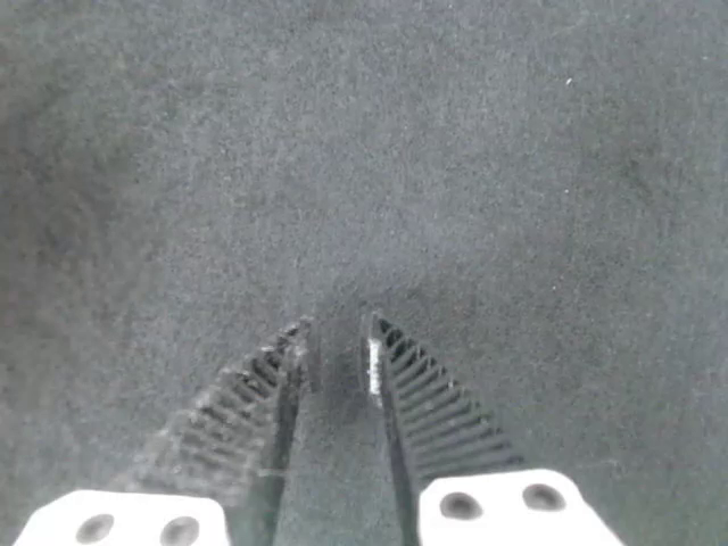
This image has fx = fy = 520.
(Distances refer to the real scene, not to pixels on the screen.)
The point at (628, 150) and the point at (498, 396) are 8.2 centimeters apart.
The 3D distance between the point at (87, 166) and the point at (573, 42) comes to 13.8 centimeters.
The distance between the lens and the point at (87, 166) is 13.2 centimeters.
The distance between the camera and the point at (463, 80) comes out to 14.5 centimeters.
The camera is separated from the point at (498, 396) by 14.9 centimeters.
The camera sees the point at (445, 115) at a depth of 14.4 centimeters.
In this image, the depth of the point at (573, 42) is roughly 14.9 centimeters.
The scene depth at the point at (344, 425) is 14.3 centimeters.
